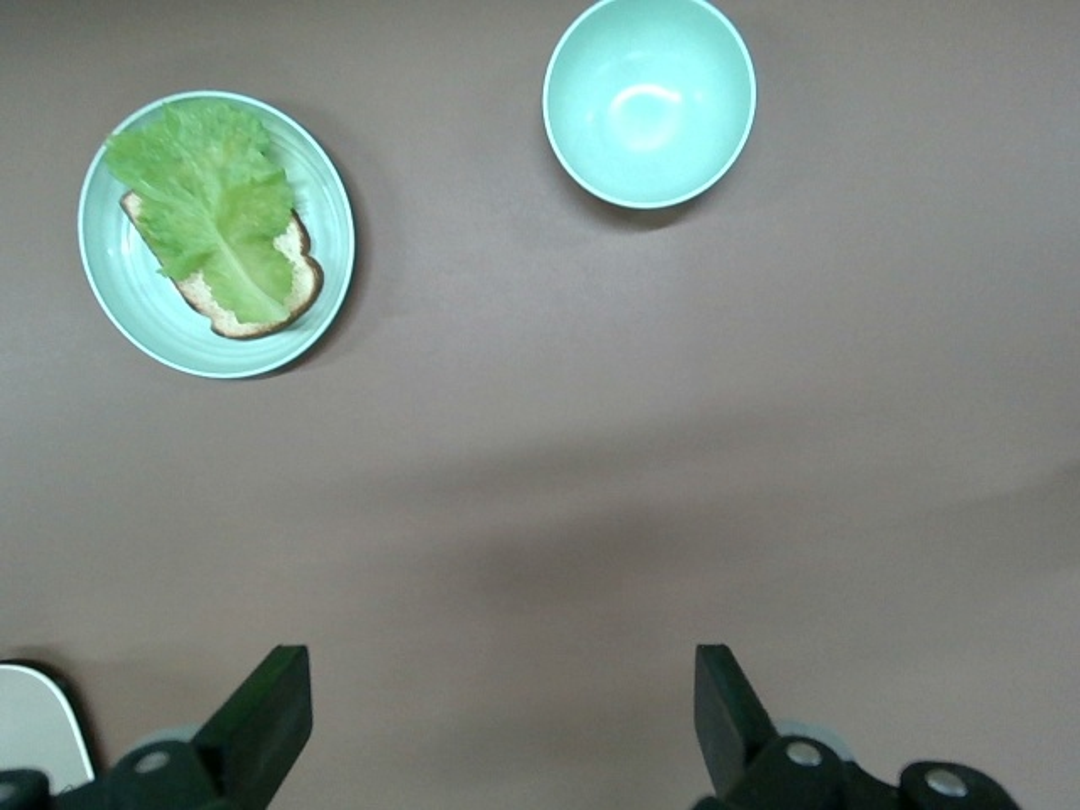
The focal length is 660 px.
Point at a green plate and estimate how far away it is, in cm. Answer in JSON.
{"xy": [140, 299], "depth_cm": 48.5}
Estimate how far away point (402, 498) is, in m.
0.511
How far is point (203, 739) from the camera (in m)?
0.115
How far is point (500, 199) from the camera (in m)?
0.476
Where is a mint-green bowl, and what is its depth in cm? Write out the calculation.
Location: (650, 88)
Endpoints: (544, 104), (755, 104)
Size in the image = 755 - 544 = 211 px
Physical size ≈ 13.4 cm
Depth = focal length × physical size / size in the image = 660 × 13.4 / 211 = 41.9 cm
